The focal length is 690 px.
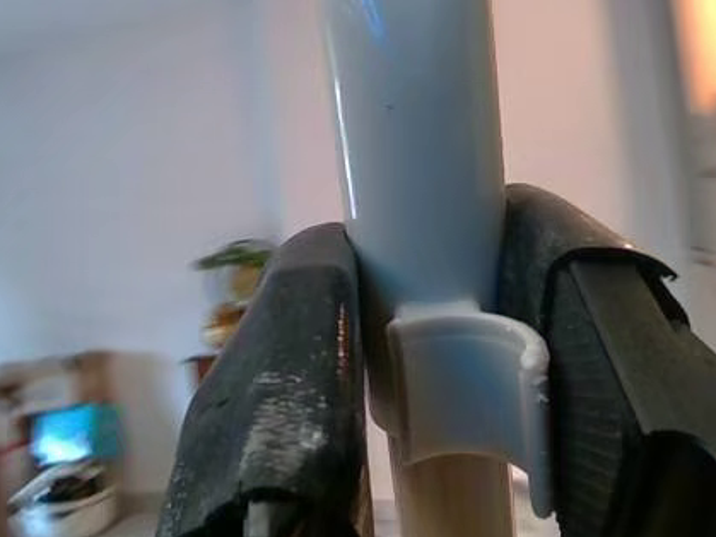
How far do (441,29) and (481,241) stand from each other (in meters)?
0.024

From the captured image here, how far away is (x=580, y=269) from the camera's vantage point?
67 millimetres

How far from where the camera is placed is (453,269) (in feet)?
0.262

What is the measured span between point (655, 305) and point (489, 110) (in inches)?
1.12

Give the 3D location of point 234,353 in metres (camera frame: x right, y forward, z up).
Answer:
(-0.012, 0.067, -0.008)

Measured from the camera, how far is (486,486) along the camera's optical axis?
0.304ft

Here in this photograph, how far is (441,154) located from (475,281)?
15mm

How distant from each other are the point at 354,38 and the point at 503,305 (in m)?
0.034

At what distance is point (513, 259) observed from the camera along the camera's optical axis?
7.8cm

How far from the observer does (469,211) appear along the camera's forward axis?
0.079 metres

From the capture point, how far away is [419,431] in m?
0.081

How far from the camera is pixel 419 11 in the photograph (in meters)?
0.073

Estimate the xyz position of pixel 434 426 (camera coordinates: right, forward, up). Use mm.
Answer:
(9, 80, -18)

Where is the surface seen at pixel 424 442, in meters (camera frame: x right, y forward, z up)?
(0.008, 0.081, -0.020)

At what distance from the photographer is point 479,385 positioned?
0.076 meters

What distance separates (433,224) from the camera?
79 mm
